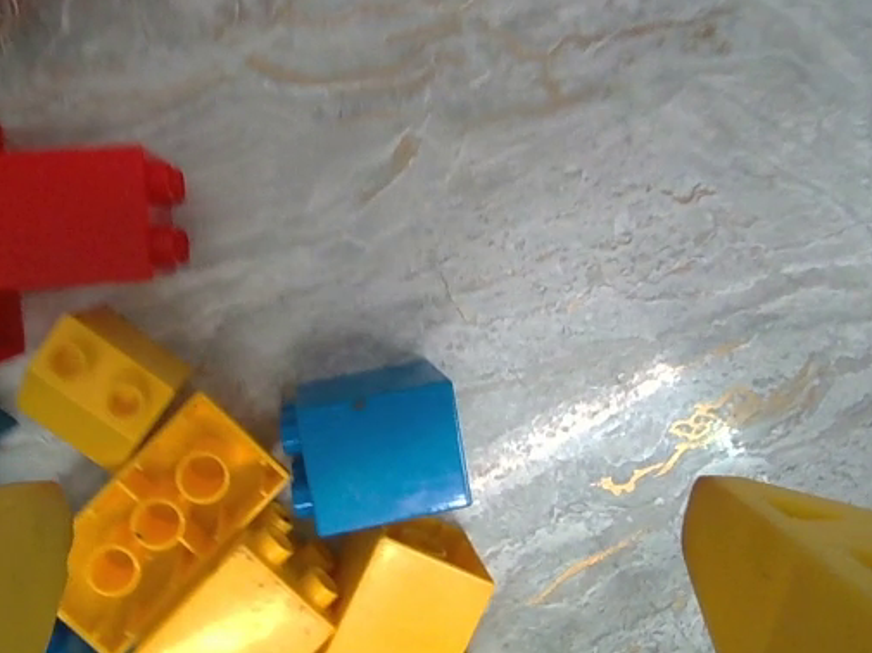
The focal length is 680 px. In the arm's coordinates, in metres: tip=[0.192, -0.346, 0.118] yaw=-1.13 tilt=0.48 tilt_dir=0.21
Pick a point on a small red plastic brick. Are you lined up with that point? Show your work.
Small red plastic brick: pixel (66, 218)
Where the gripper would land: (339, 418)
Gap right in the picture ≈ -0.063 m
Gap up in the picture ≈ 0.047 m
Picture right, in the arm's axes = (cos(yaw), sin(yaw)) = (cos(-1.13), sin(-1.13)) = (0.427, -0.904)
Picture up, in the arm's axes = (-sin(yaw), cos(yaw)) = (0.904, 0.427)
Move = gap right × picture right + gap up × picture up = -0.063 × (0.427, -0.904) + 0.047 × (0.904, 0.427) = (0.016, 0.077) m
Goal = tip + move = (0.192, -0.346) + (0.016, 0.077) = (0.208, -0.269) m
Length of the move = √(0.016² + 0.077²) = 0.079 m
Lined up (within 0.02 m)? 0.079 ≥ 0.02, so no
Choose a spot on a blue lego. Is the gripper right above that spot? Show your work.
Blue lego: pixel (373, 443)
Where the gripper would land: (339, 418)
Gap right in the picture ≈ 0.008 m
Gap up in the picture ≈ -0.006 m
Picture right, in the arm's axes = (cos(yaw), sin(yaw)) = (cos(-1.13), sin(-1.13)) = (0.427, -0.904)
Picture up, in the arm's axes = (-sin(yaw), cos(yaw)) = (0.904, 0.427)
Move = gap right × picture right + gap up × picture up = 0.008 × (0.427, -0.904) + (-0.006) × (0.904, 0.427) = (-0.002, -0.010) m
Goal = tip + move = (0.192, -0.346) + (-0.002, -0.010) = (0.190, -0.356) m
Length of the move = √((-0.002)² + (-0.010)²) = 0.010 m
Lined up (within 0.02 m)? 0.010 < 0.02, so yes
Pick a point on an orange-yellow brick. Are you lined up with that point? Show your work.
Orange-yellow brick: pixel (101, 384)
Where the gripper would land: (339, 418)
Gap right in the picture ≈ -0.056 m
Gap up in the picture ≈ 0.009 m
Picture right, in the arm's axes = (cos(yaw), sin(yaw)) = (cos(-1.13), sin(-1.13)) = (0.427, -0.904)
Picture up, in the arm's axes = (-sin(yaw), cos(yaw)) = (0.904, 0.427)
Move = gap right × picture right + gap up × picture up = -0.056 × (0.427, -0.904) + 0.009 × (0.904, 0.427) = (-0.016, 0.054) m
Goal = tip + move = (0.192, -0.346) + (-0.016, 0.054) = (0.176, -0.292) m
Length of the move = √((-0.016)² + 0.054²) = 0.056 m
Lined up (within 0.02 m)? 0.056 ≥ 0.02, so no
